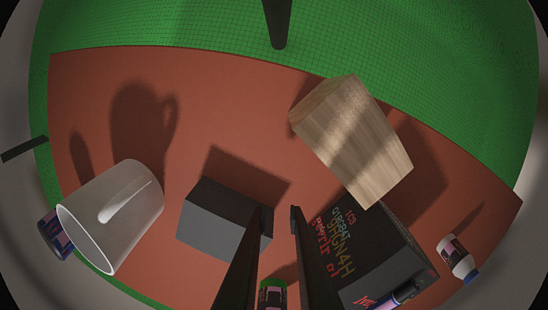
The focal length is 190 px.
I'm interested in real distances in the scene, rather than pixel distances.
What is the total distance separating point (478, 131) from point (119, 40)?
327.7 cm

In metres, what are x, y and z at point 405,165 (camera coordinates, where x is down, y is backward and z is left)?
(0.007, -0.093, -0.080)

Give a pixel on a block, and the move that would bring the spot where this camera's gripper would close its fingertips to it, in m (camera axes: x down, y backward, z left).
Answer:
(219, 219), offset (0.014, -0.019, 0.046)

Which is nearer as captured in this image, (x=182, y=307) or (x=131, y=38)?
(x=182, y=307)

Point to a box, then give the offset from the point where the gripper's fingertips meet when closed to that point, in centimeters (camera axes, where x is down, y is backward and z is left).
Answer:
[369,252], offset (3.0, 1.5, -6.3)

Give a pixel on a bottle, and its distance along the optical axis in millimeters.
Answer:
(451, 255), 172 millimeters

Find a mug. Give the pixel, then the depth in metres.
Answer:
(121, 223), 0.113 metres

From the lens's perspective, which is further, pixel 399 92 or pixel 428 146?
pixel 399 92

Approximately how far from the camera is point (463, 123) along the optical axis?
1.001m

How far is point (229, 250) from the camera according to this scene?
150 millimetres

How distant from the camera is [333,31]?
885mm

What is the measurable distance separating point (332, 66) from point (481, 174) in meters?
0.968

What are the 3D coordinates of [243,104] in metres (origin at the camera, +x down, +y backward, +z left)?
(-0.042, -0.149, 0.025)

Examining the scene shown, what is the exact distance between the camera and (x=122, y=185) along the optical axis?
0.434 feet

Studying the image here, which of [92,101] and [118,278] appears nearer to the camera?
[92,101]

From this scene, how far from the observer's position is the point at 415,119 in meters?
0.145

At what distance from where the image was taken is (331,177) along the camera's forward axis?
169 mm

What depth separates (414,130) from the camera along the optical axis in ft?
0.489

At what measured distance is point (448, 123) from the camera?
40.02 inches

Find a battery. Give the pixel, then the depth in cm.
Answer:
(397, 296), 9.5 cm

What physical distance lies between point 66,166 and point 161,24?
3.904 ft

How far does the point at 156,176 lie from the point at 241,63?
0.487 feet
